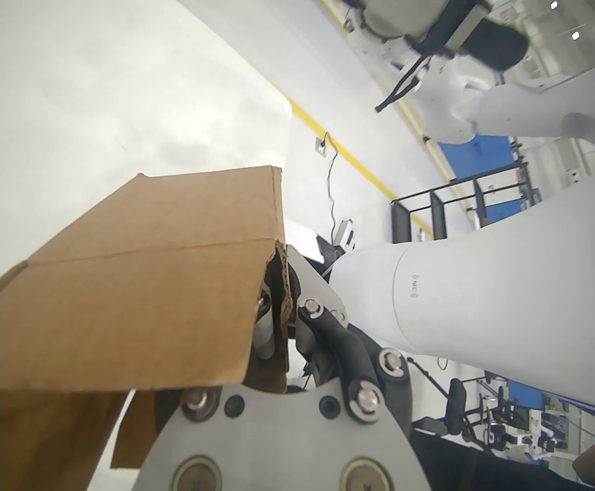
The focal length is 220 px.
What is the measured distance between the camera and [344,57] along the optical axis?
217.3 cm

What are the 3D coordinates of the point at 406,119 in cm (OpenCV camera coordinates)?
(181.4, -192.7, 318.7)

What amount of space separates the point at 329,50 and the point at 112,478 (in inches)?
112.46

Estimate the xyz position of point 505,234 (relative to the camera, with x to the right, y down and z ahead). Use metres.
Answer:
(0.284, -0.020, 0.270)

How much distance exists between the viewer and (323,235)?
153.0 cm

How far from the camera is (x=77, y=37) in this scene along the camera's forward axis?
0.905 feet

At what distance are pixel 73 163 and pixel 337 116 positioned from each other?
207.6 cm

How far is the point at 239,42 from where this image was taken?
1.288m

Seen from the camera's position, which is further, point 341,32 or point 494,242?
point 341,32

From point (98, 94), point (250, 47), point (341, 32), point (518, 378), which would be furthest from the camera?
point (341, 32)

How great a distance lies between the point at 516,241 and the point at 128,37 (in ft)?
2.074

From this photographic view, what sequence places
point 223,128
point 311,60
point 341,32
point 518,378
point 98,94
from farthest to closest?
point 341,32 > point 311,60 > point 223,128 > point 98,94 > point 518,378

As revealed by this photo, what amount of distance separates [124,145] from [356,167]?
1.982 metres

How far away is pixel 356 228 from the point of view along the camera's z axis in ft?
5.997

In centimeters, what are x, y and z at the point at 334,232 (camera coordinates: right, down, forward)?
(36.7, -12.2, 161.8)

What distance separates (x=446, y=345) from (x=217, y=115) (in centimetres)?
56.1

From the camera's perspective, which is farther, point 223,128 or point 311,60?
point 311,60

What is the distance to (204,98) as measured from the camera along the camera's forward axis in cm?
41.1

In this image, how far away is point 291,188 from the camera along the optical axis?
4.581 ft

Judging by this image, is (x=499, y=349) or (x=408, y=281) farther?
(x=408, y=281)

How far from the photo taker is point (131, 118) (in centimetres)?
32.0

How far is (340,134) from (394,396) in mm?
2138

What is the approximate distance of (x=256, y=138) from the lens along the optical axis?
487 mm
